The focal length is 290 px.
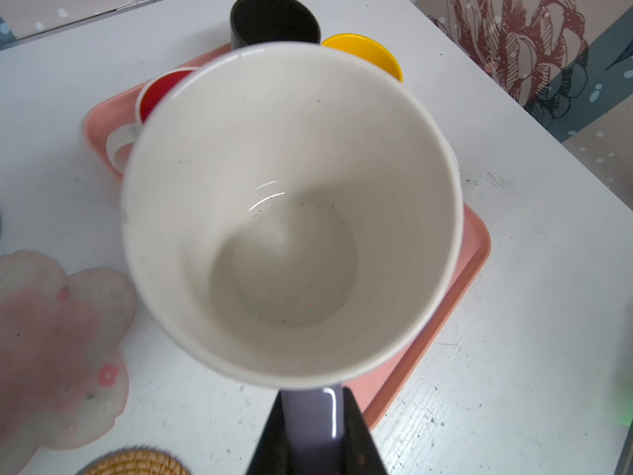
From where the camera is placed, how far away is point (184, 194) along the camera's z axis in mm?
90

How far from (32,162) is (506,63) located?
663 millimetres

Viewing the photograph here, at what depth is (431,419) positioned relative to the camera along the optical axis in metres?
0.262

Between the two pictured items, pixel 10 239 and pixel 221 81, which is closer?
pixel 221 81

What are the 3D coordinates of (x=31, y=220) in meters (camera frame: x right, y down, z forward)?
(-0.248, -0.014, 0.246)

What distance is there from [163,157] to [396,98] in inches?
2.68

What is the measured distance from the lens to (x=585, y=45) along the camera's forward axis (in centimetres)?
40.7

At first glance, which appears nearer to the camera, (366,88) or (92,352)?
(366,88)

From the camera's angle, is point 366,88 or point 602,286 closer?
point 366,88

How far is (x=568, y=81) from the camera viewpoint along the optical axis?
443mm

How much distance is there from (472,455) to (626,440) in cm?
17.8

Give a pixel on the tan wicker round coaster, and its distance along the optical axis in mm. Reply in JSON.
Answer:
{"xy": [132, 474], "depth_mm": 201}

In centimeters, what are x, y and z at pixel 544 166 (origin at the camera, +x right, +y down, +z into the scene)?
(32.2, -9.4, 41.0)

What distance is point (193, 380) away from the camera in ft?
0.760

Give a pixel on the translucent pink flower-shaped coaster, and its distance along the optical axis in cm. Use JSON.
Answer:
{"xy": [21, 341], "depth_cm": 21.5}

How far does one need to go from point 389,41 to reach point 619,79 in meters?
0.319

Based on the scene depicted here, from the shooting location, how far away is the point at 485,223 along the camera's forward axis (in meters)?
0.353

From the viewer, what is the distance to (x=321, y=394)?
0.234 feet

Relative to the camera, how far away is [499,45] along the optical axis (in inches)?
18.96
